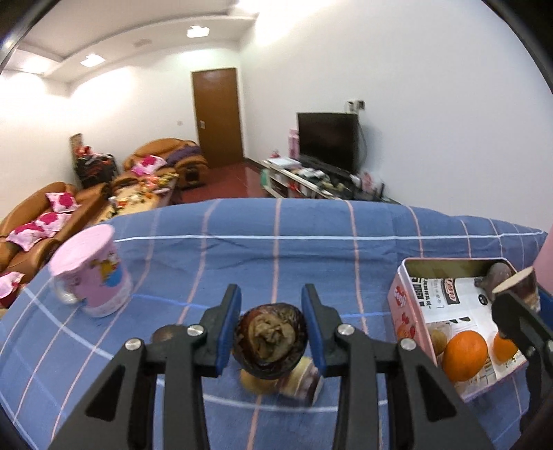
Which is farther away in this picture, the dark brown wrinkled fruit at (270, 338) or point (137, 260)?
Point (137, 260)

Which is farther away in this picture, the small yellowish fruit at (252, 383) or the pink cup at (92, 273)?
The pink cup

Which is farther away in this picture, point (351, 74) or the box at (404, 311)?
Point (351, 74)

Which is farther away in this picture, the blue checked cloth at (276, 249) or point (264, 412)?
The blue checked cloth at (276, 249)

